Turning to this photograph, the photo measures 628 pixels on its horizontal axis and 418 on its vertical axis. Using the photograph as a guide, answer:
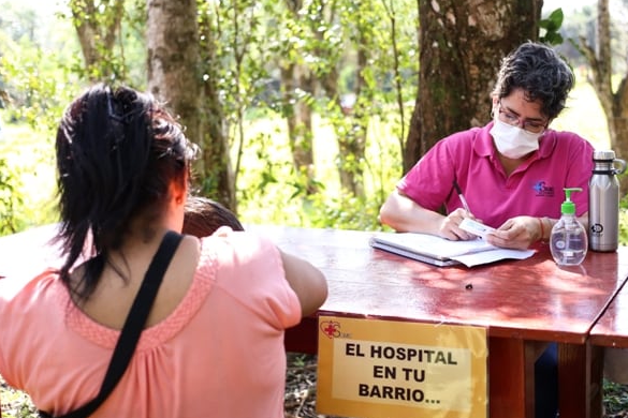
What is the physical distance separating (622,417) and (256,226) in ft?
5.53

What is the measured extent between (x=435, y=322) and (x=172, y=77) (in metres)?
3.85

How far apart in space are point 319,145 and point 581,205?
13.2 metres

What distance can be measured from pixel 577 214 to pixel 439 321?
106 cm

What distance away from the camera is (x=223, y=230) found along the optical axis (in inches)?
73.3

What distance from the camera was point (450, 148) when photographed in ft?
11.0

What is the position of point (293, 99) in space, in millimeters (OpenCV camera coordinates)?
(-150, -810, 6881)

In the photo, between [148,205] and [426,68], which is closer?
[148,205]

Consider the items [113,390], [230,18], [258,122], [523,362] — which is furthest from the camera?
[258,122]

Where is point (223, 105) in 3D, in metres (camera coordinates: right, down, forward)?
(-0.63, -0.72, 6.48)

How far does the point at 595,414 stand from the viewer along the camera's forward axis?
3.14 metres

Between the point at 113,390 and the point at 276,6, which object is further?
the point at 276,6

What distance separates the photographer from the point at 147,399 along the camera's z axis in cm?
162

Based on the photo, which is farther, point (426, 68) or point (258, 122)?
point (258, 122)

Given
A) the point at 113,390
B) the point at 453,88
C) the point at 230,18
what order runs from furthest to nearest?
the point at 230,18 > the point at 453,88 > the point at 113,390

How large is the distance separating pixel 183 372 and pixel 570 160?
1.94 metres

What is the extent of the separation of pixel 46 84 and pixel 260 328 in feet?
21.0

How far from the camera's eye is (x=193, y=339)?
1.62 m

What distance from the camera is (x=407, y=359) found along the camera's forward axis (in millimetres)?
2209

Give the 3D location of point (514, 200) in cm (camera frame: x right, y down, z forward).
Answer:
(68, -3, 317)

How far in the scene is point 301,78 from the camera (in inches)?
490

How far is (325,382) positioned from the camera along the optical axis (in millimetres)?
2282

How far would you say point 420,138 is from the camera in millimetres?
4262
